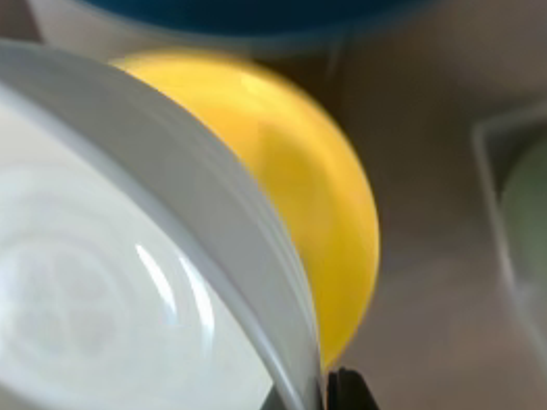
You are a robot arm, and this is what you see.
[request] How much distance separates the camera from the point at <250, 42>? Round it.
[reply] 18cm.
[request] Give me the range from the camera to the point at <367, 127>. Round it.
[reply] 26cm.
[request] What depth does the camera see the point at <53, 209> at? Round it.
[reply] 13cm.
